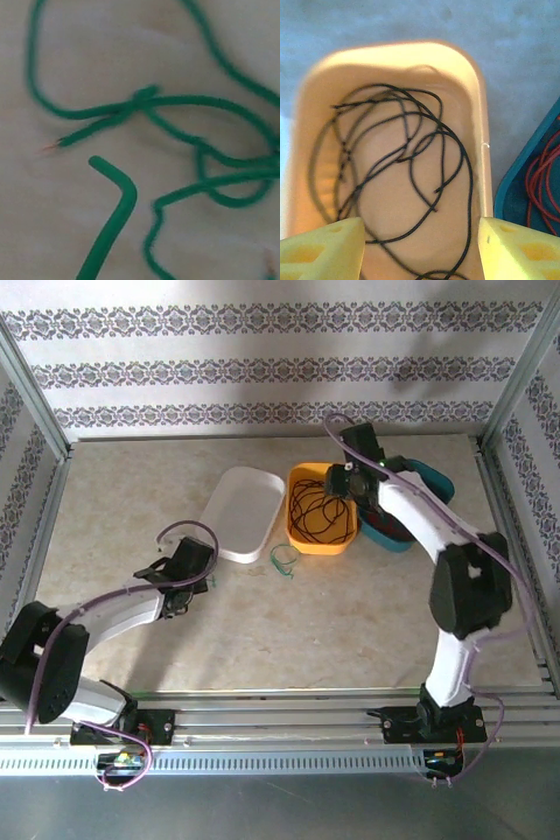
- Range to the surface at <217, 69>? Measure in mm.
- The camera is 165 mm from the surface at <217, 69>.
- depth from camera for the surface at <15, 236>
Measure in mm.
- That's 141 mm.
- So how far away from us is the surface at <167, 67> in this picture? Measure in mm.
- Close to 162 mm.
